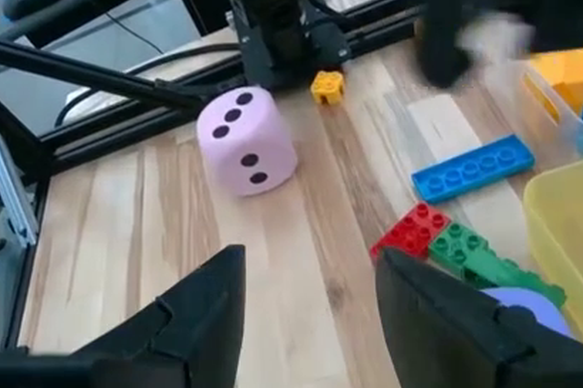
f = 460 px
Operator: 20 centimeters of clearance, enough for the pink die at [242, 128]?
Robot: Yes.
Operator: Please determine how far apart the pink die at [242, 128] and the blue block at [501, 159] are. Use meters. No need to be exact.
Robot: About 0.23 meters apart.
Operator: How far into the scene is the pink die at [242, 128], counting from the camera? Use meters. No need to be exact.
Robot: It's roughly 0.42 meters from the lens.
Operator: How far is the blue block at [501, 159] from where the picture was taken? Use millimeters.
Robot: The blue block at [501, 159] sits about 393 millimeters away.
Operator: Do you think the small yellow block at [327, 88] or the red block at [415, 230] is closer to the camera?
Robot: Looks like the red block.
